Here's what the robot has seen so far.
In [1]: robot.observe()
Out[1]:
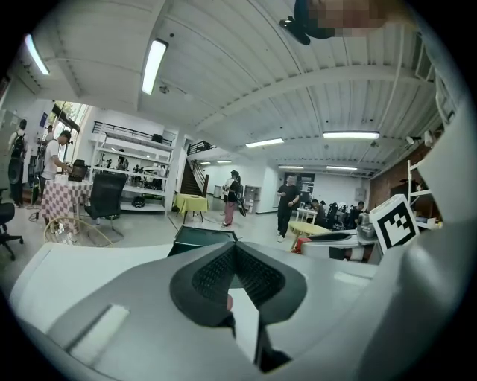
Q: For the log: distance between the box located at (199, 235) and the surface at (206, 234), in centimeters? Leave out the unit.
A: 4
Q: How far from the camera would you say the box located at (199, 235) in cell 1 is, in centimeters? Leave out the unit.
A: 44
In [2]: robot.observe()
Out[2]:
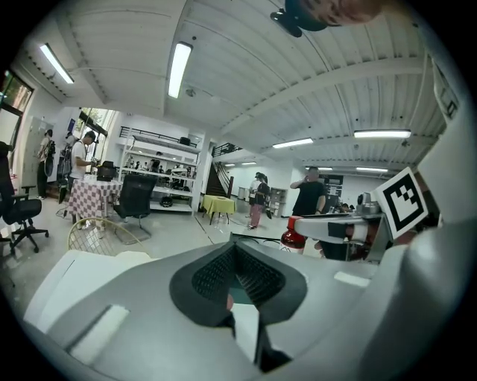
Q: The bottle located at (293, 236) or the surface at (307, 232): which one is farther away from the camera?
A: bottle located at (293, 236)
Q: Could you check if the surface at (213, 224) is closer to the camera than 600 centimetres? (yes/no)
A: yes
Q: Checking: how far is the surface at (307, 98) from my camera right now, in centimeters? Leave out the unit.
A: 158
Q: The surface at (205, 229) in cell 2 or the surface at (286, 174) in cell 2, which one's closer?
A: surface at (205, 229) in cell 2
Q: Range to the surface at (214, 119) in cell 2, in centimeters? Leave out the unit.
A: 306
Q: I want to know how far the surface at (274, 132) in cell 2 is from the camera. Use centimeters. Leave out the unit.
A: 320
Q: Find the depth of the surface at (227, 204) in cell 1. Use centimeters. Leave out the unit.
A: 314
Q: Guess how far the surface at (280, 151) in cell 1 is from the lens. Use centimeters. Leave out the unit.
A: 458
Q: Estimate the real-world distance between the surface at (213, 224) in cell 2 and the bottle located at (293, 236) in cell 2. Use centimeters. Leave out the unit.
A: 286
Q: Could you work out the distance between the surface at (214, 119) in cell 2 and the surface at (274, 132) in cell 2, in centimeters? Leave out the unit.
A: 190
